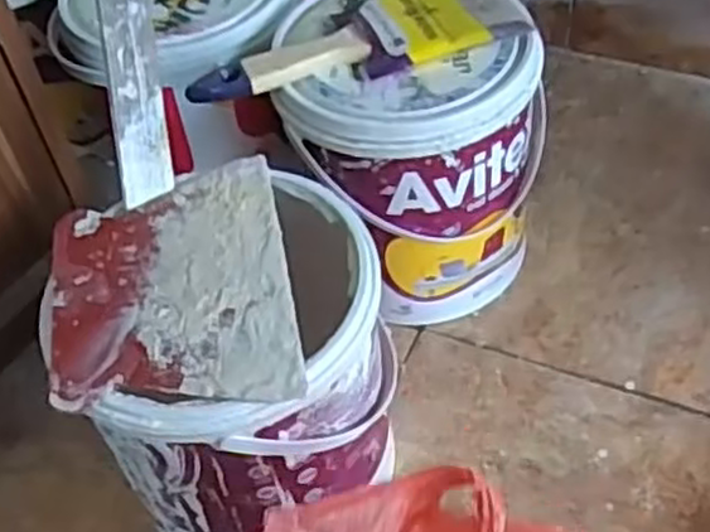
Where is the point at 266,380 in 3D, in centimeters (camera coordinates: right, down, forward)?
(-4.3, 5.6, 43.3)

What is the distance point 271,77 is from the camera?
58.3 cm

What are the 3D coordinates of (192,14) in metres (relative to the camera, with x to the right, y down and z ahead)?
(-0.117, -0.181, 0.658)

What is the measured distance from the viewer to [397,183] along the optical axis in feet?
1.929

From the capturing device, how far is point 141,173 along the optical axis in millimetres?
523

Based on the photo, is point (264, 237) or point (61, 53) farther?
point (61, 53)

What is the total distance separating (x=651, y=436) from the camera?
61.0 cm

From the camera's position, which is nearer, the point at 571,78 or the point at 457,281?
the point at 457,281

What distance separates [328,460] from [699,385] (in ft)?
0.969

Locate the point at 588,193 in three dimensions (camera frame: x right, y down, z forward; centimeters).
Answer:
(20.1, -6.2, 77.1)

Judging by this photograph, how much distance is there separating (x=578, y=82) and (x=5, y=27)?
531 millimetres

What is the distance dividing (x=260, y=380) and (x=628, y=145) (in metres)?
0.502

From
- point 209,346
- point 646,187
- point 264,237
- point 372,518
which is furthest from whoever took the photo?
point 646,187

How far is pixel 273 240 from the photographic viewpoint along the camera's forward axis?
498mm

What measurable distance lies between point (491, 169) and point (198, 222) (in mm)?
204

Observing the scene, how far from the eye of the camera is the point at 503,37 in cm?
58.6

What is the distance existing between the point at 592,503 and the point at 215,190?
31.6 centimetres

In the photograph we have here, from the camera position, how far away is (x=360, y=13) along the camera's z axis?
60.6 centimetres

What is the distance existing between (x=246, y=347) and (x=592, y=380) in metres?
0.305

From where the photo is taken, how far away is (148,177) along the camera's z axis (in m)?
0.525

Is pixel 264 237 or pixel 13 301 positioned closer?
pixel 264 237

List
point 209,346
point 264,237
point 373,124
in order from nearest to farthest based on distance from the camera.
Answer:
point 209,346 → point 264,237 → point 373,124

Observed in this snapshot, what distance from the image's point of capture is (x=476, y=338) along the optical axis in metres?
0.683
